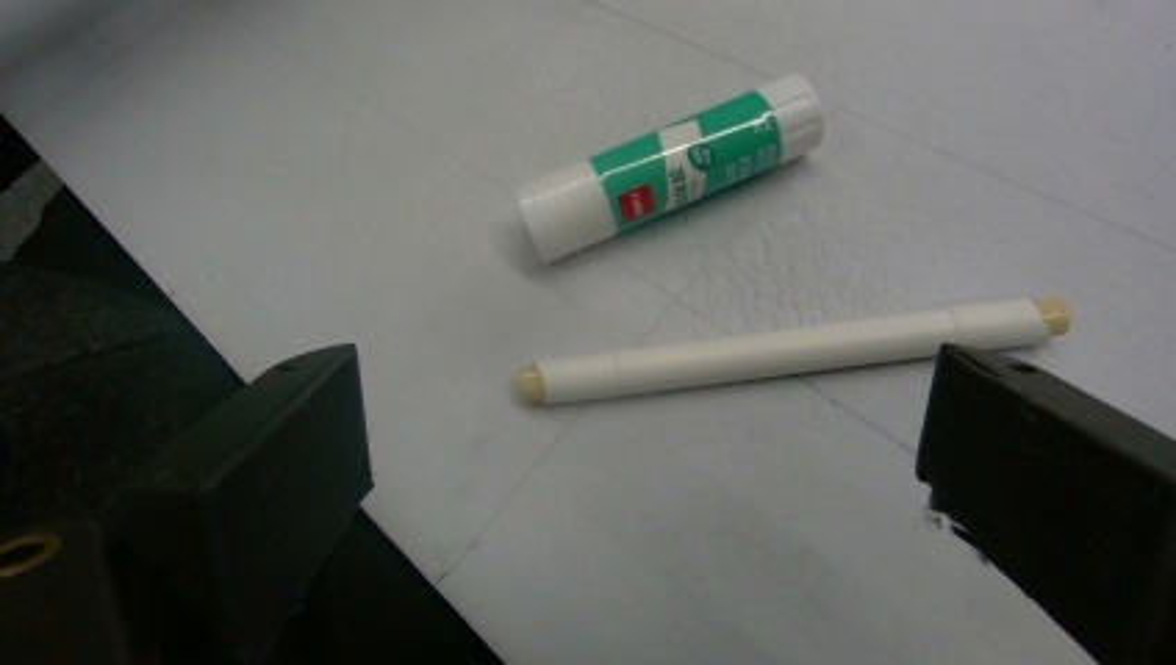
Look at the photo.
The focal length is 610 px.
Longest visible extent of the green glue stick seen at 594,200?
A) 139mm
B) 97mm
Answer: B) 97mm
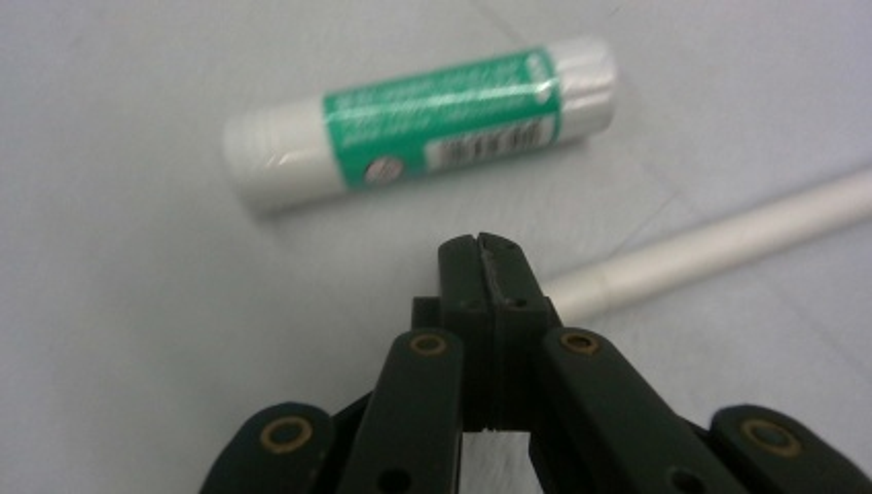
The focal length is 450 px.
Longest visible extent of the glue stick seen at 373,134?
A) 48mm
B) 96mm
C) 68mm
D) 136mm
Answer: B) 96mm
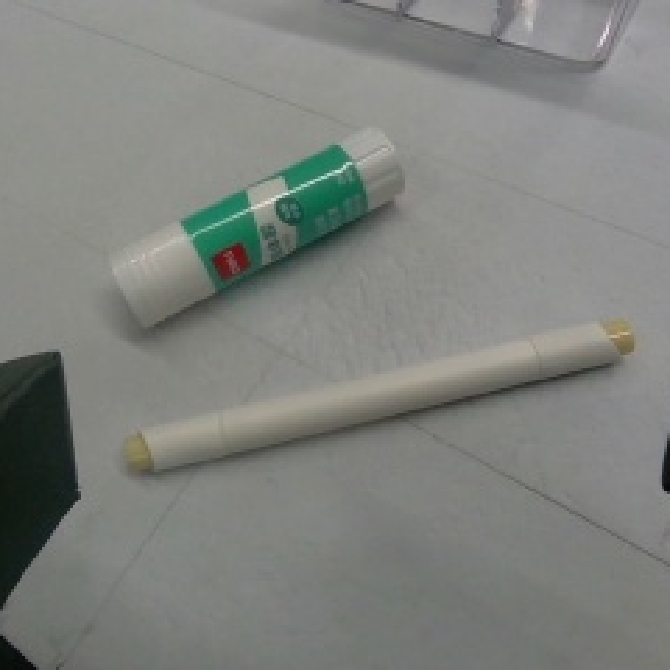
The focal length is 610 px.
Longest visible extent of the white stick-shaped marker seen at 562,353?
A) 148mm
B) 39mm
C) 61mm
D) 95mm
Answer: A) 148mm
